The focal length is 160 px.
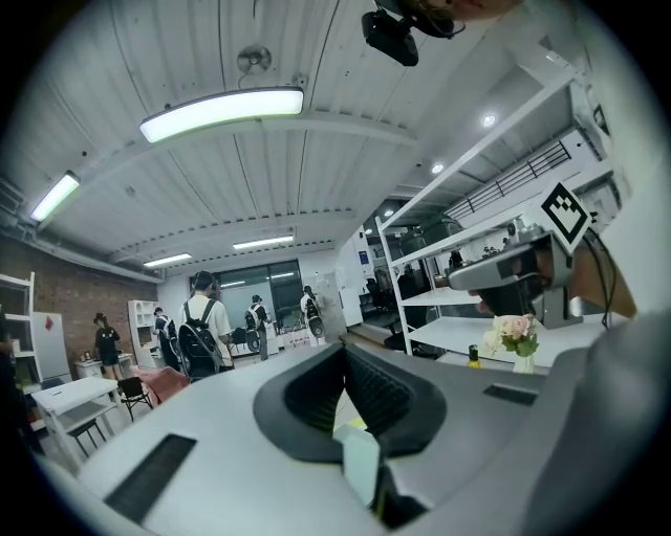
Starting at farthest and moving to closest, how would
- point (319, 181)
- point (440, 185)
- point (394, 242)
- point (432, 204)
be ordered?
1. point (394, 242)
2. point (319, 181)
3. point (432, 204)
4. point (440, 185)

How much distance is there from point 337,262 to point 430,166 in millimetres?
5424

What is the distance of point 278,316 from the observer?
14.598 feet

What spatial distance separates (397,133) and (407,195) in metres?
6.11

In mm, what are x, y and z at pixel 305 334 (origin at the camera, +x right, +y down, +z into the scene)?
(-975, 1941, 4299)

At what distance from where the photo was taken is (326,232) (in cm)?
440.1

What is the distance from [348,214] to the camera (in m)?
3.40

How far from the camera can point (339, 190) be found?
2.61m

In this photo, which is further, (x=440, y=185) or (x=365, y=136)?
(x=365, y=136)

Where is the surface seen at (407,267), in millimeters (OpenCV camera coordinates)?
(2888, 13, 6460)

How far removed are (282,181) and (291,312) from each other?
3.69 meters

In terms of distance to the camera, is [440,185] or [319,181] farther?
[319,181]

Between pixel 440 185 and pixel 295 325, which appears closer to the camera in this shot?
pixel 440 185

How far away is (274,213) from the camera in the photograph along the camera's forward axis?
9.135 ft

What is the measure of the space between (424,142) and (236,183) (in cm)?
247.9

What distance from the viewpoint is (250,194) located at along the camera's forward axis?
6.878 ft

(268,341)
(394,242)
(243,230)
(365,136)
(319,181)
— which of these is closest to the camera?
(365,136)

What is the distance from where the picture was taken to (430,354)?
6.366 feet

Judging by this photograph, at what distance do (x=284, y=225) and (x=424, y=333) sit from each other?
9.381 feet

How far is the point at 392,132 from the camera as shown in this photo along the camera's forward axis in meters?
1.36

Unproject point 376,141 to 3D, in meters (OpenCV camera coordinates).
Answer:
(0.477, -1.610, 1.691)

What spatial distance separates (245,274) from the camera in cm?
449.4

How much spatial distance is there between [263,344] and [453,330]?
3.50 m
